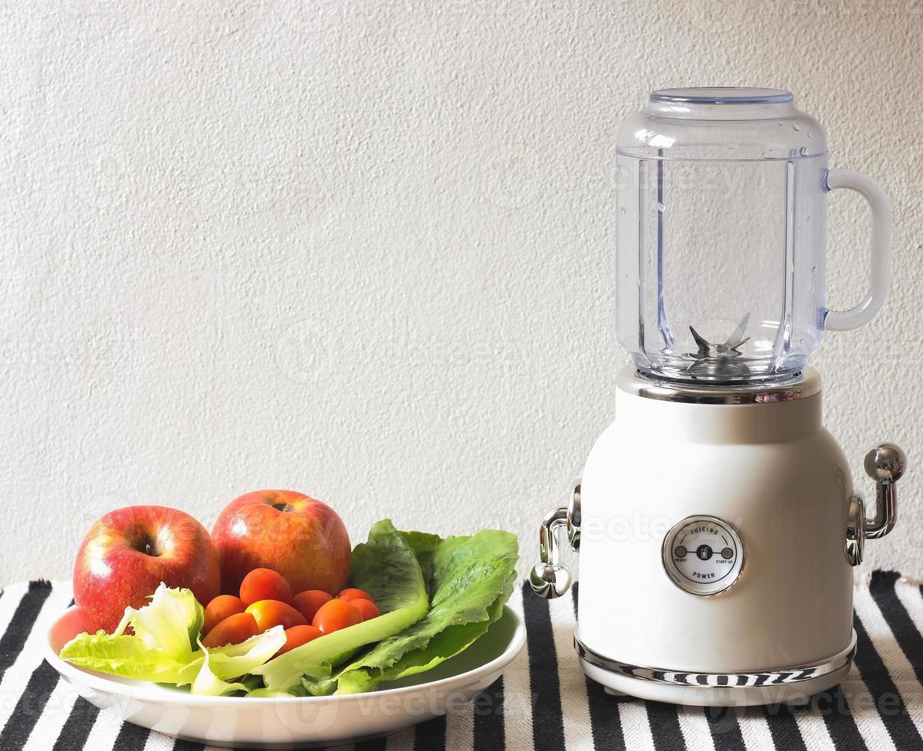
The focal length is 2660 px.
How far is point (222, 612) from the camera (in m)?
1.31
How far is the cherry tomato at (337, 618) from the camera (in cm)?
131.1
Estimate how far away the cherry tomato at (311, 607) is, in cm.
134.1
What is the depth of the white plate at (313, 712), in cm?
126.6
